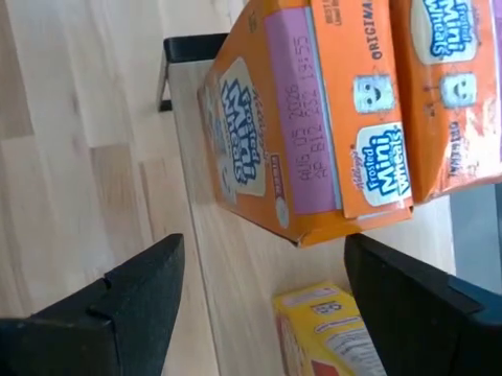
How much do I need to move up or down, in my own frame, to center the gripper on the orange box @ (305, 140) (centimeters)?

up by 4 centimeters

